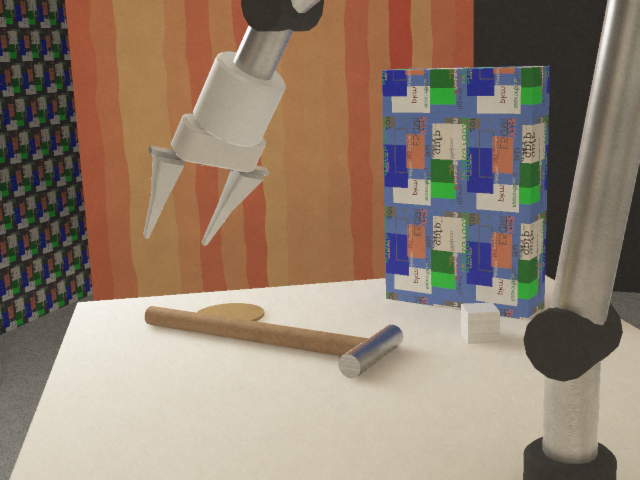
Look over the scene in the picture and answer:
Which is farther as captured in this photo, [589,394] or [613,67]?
[589,394]

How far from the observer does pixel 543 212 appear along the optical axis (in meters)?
1.077

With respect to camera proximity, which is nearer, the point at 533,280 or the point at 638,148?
the point at 638,148

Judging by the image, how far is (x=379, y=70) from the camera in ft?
5.003

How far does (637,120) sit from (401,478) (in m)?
0.333

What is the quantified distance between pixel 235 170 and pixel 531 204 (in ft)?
1.263

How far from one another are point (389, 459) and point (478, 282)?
42.7cm

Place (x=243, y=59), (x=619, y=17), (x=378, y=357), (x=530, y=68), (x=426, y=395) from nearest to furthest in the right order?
(x=619, y=17)
(x=243, y=59)
(x=426, y=395)
(x=378, y=357)
(x=530, y=68)

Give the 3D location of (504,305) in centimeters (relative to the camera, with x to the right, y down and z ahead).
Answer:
(23.6, 8.4, 108.1)

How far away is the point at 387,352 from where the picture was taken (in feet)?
3.115

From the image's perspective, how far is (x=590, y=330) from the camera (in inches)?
23.34

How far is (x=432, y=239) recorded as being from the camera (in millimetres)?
1121

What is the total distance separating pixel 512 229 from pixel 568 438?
464 millimetres

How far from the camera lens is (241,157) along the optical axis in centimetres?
84.8

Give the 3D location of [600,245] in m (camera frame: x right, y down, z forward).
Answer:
(0.193, 0.004, 0.582)

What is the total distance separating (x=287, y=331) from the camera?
3.235 feet

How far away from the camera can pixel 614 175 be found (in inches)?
22.29

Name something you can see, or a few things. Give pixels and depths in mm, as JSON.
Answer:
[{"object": "cube", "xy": [480, 323], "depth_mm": 986}]
